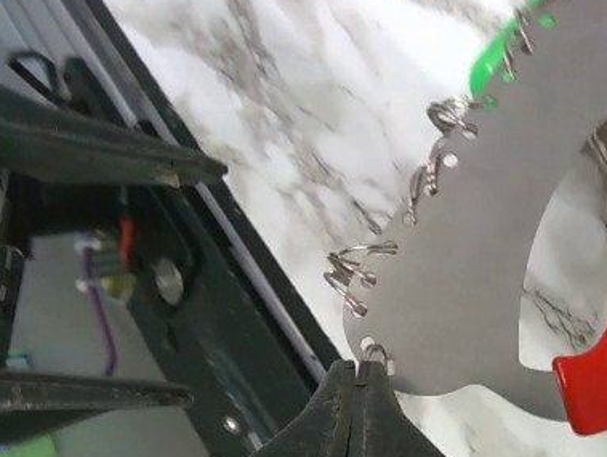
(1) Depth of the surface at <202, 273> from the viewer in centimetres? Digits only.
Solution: 39.9
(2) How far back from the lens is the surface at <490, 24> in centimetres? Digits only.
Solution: 22.8
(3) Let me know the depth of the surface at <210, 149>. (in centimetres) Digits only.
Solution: 37.7
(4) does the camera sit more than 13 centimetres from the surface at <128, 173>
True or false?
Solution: true
